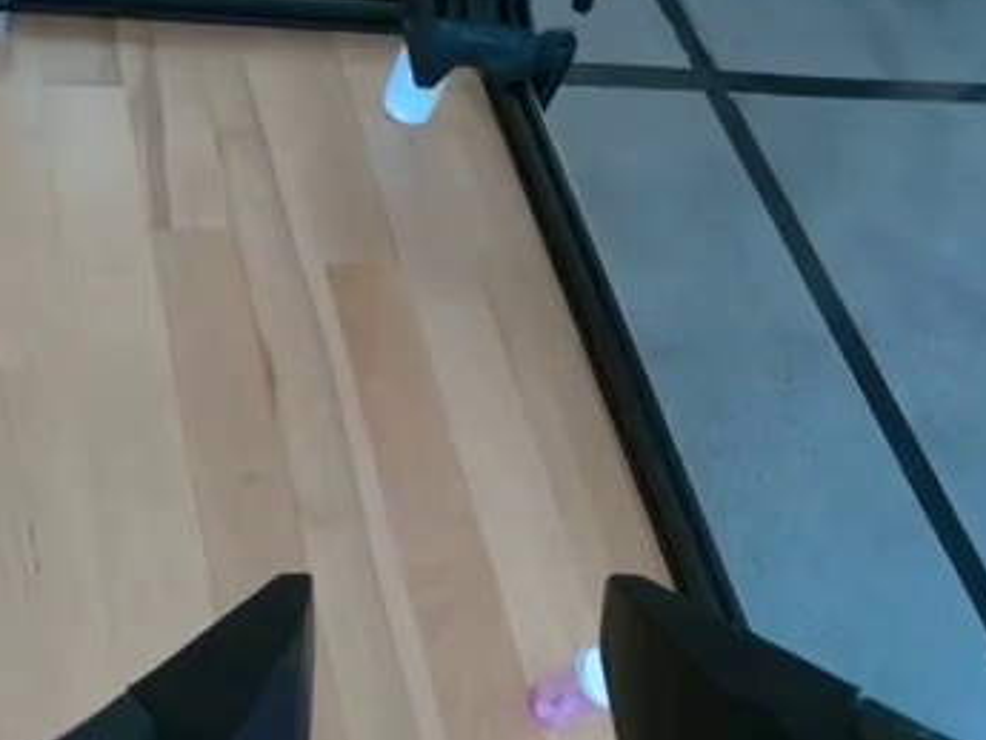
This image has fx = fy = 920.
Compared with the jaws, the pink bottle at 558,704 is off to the right.
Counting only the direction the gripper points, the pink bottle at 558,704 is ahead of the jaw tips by 26.9cm.
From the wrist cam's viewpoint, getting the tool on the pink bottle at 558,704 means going down.
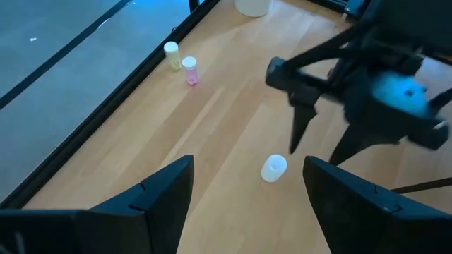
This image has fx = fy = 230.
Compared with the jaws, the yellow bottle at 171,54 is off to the left.
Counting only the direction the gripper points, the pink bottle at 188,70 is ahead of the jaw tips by 35.8cm.
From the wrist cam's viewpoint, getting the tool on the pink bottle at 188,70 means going up.
